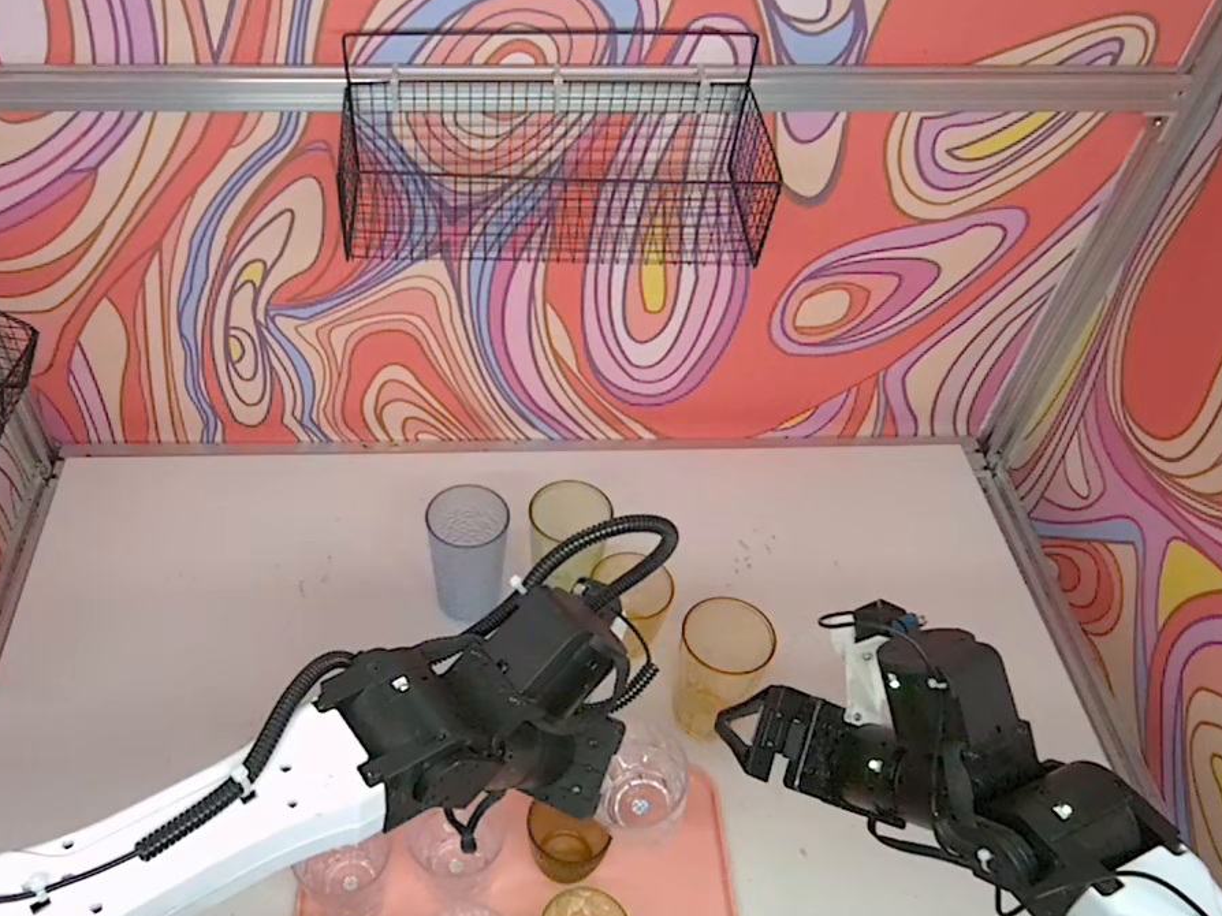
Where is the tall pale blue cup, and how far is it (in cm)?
(466, 524), 104.4 cm
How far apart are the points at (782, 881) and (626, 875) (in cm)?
14.3
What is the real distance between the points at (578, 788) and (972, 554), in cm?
71.2
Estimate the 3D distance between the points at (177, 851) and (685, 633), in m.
0.559
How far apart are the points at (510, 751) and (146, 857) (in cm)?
21.0
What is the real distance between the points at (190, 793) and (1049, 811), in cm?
44.5
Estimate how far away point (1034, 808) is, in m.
0.539
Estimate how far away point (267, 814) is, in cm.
46.3
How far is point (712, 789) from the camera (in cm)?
93.5
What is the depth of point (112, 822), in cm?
45.6
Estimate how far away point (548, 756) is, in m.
0.614
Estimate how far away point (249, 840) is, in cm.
45.8
